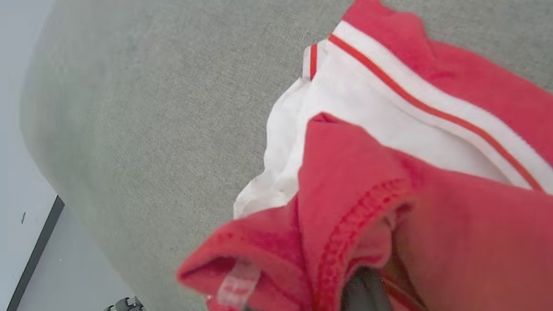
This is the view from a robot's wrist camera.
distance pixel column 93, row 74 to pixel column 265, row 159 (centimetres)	28.6
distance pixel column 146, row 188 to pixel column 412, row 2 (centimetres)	24.0
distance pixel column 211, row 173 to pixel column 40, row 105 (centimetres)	36.1
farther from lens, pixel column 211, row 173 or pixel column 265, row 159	pixel column 211, row 173
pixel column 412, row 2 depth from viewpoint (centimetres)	16.1
